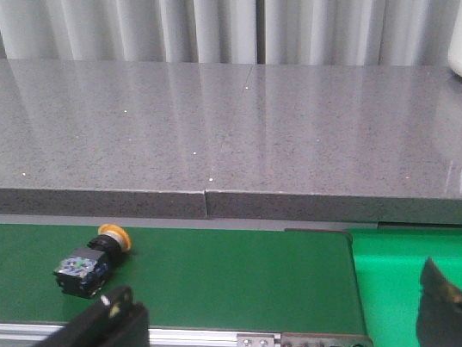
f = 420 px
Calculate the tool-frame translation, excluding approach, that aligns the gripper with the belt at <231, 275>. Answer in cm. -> left by 4.5 centimeters, down by 16.0 centimeters
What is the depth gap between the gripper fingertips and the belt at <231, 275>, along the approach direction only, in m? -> 0.284 meters
